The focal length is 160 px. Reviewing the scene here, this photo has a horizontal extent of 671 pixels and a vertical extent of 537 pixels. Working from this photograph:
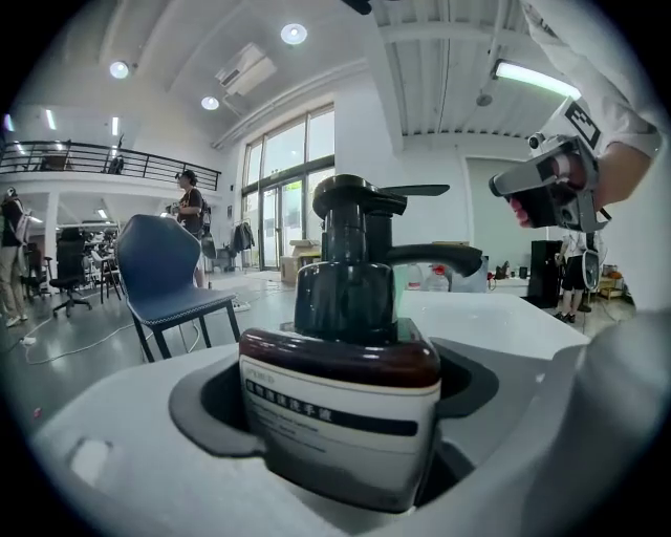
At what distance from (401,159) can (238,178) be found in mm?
4628

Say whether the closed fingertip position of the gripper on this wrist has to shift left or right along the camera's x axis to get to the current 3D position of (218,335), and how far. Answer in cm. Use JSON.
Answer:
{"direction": "left", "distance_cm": 88.6}

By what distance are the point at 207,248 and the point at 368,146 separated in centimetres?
316.9

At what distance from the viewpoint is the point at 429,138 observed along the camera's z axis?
211.9 centimetres

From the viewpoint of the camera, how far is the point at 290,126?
3477 mm

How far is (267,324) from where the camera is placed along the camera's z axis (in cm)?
120.1

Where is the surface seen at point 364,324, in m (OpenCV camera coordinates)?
(0.018, 0.041, 0.104)

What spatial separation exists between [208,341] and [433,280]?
226.3 cm

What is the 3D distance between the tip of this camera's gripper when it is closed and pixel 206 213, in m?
2.411

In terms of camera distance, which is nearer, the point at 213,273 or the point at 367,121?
the point at 367,121

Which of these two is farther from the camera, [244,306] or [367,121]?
[367,121]

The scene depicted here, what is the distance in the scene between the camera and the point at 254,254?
4.380m

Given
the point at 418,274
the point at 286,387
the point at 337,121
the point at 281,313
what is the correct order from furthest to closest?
the point at 337,121 → the point at 418,274 → the point at 281,313 → the point at 286,387

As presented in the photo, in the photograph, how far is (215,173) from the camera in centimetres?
423.6

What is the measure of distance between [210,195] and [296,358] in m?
6.188

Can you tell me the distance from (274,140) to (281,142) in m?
0.383

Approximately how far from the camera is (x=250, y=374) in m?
0.091

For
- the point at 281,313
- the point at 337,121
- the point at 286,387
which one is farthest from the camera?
the point at 337,121

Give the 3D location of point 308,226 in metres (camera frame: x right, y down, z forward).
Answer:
(-0.671, -0.895, 3.506)

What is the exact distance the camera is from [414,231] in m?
2.483

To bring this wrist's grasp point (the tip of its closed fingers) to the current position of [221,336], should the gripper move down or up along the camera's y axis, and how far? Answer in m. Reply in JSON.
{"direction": "down", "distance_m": 0.461}

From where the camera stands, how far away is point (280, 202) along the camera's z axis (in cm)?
375.7

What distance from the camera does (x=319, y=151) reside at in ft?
10.614

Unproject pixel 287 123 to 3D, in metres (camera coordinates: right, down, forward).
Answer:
(-1.440, -4.059, 3.501)

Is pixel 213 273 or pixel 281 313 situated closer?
pixel 281 313

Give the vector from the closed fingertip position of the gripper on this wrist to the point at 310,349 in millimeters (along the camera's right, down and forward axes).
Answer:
(-25, 0, -18)

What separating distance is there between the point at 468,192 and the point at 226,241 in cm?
614.4
